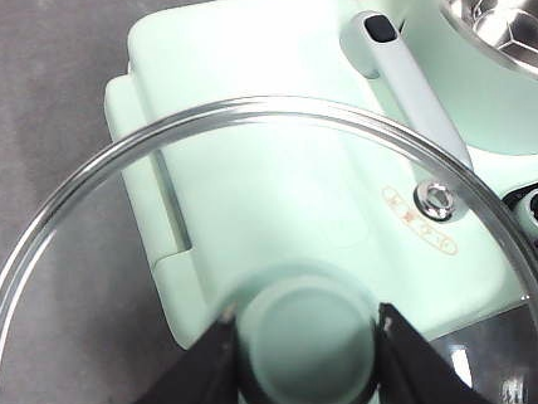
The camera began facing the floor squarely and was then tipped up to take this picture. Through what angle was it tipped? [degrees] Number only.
26
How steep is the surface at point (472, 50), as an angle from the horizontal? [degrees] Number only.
87
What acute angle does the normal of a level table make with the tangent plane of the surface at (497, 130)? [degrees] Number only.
1
